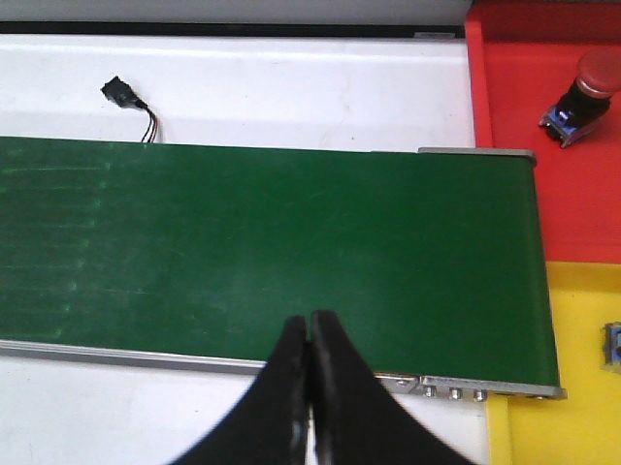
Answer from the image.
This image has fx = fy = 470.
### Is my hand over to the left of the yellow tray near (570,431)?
yes

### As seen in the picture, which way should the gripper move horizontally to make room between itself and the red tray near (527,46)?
left

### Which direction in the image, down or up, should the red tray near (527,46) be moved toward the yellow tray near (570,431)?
down

